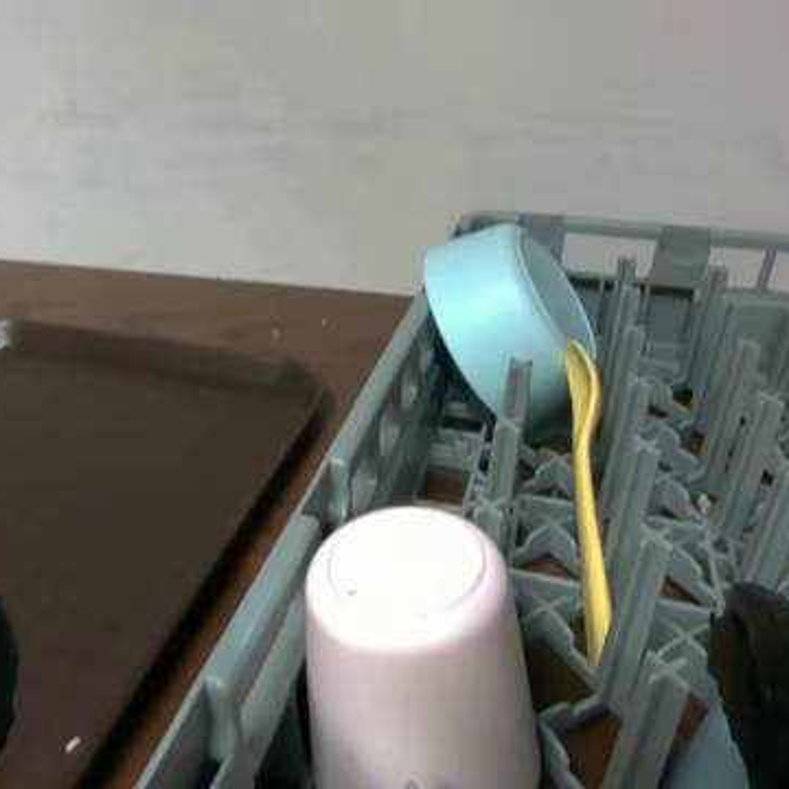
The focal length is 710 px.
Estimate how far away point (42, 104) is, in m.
0.625
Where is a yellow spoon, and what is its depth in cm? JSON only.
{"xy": [584, 382], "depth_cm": 34.6}
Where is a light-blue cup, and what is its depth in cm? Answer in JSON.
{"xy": [505, 305], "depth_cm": 35.3}
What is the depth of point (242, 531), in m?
0.356
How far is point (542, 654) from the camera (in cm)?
28.6
